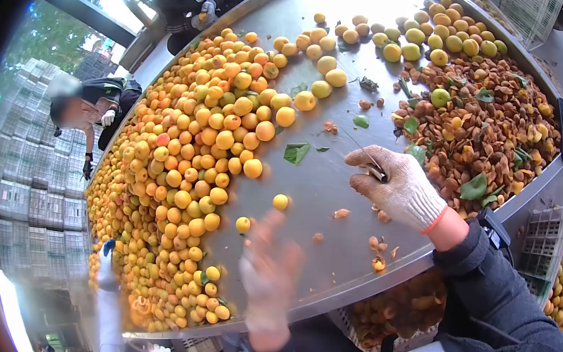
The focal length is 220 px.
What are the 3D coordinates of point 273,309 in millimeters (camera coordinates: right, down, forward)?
(-15, 161, 236)

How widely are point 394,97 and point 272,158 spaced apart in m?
0.308

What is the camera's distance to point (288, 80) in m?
0.552

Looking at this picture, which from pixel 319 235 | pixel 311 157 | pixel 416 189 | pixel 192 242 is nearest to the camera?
pixel 416 189

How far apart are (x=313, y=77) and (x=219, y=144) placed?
0.936ft

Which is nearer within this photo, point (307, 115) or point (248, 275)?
point (248, 275)

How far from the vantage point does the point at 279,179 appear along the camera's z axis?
1.619 ft

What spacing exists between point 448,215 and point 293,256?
0.631ft

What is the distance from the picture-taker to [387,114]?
418 millimetres

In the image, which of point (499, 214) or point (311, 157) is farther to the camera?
point (311, 157)

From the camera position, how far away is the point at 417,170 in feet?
0.750

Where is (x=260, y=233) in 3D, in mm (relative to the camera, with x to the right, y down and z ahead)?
(-28, 74, 282)

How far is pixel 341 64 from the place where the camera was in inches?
19.44

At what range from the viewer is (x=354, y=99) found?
456 millimetres

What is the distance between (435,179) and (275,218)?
295 millimetres

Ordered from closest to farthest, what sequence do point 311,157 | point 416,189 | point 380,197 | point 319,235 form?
point 416,189
point 380,197
point 319,235
point 311,157

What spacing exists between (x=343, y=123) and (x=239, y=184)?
0.286 meters

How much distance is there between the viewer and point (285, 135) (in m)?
0.515

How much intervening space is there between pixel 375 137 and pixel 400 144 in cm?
5.5

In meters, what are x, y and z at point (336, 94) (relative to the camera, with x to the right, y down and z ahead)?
(0.125, -0.193, 0.487)

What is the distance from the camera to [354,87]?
46.2 cm

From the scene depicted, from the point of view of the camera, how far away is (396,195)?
0.737ft

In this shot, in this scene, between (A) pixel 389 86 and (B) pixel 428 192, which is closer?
(B) pixel 428 192
